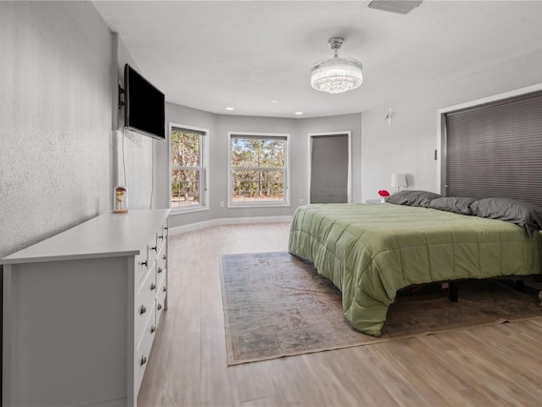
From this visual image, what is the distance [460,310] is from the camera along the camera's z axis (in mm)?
2490

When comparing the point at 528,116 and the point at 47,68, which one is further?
the point at 528,116

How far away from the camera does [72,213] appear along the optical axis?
205 cm

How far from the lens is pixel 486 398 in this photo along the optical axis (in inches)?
58.7

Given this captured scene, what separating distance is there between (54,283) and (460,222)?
279 cm

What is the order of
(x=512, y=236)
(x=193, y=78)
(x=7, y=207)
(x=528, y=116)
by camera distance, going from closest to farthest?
1. (x=7, y=207)
2. (x=512, y=236)
3. (x=528, y=116)
4. (x=193, y=78)

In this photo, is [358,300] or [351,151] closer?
[358,300]

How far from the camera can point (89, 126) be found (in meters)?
2.34

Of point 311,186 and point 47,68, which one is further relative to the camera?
point 311,186

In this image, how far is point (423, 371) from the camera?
5.64 ft

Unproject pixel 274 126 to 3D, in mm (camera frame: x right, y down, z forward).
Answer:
(93, -1689, 7018)

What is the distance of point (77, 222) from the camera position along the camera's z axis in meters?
2.12

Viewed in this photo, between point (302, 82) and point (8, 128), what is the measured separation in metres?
3.66

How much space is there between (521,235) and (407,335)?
4.69 feet

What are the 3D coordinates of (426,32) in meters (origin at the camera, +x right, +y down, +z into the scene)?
(1.40, -1.54, 2.83)

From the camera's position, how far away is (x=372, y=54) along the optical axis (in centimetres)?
337

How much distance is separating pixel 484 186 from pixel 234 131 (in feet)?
15.5

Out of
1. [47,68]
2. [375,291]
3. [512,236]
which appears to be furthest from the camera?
[512,236]

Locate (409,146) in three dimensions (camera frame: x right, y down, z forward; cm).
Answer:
(222, -92, 506)

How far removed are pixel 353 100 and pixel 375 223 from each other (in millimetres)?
3417

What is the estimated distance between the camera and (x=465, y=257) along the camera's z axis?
2.42 metres

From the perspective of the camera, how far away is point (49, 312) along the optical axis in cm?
124

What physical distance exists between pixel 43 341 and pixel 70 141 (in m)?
1.24
